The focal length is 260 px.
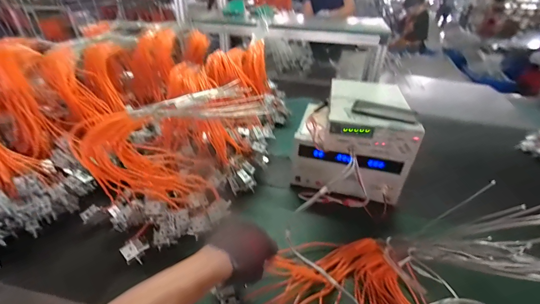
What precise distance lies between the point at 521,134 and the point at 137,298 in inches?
52.54

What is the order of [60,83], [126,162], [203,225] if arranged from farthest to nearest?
[60,83]
[203,225]
[126,162]

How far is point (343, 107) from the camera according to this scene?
0.677 meters

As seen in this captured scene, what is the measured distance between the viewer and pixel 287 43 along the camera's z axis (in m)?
1.865

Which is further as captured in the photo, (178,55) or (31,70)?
(178,55)

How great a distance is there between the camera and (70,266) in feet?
2.072

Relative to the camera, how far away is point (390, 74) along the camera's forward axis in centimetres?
185.0

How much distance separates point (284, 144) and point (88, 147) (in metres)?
0.708

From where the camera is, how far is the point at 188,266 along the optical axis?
36.6 cm

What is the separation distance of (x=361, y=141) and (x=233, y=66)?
0.437m

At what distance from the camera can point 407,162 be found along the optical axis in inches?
26.54

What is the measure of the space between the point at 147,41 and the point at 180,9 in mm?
378

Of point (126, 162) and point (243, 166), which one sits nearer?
point (126, 162)

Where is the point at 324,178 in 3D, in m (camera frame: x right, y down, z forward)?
(0.162, 0.078, 0.786)

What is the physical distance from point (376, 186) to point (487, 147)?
2.333 feet

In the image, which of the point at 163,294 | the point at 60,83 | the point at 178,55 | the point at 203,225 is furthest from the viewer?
the point at 178,55

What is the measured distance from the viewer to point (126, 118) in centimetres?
53.5

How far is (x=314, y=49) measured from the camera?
216.8 centimetres

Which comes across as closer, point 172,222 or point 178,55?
point 172,222

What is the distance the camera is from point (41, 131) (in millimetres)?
700

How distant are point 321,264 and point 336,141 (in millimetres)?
285

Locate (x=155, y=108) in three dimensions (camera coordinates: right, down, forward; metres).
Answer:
(-0.243, -0.092, 0.561)

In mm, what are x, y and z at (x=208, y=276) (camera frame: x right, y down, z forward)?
(-85, 173, 367)
